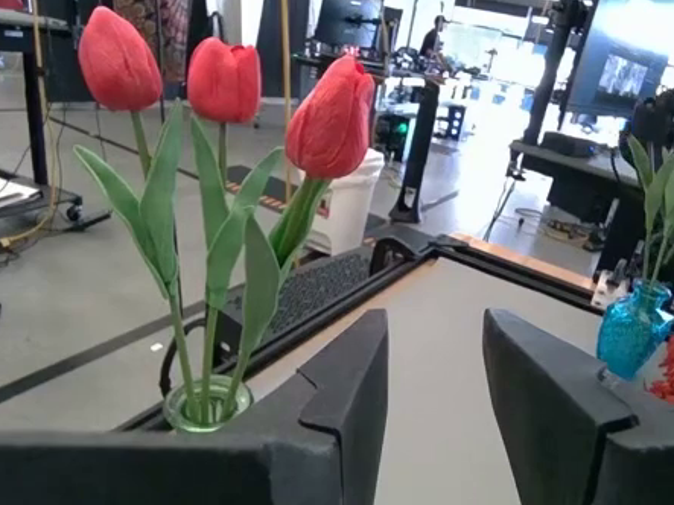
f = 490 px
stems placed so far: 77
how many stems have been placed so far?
77 stems
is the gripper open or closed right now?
the gripper is open.
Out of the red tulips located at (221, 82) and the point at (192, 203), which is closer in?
the red tulips located at (221, 82)
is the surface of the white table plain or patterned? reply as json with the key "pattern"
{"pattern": "plain"}
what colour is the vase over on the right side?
bright blue
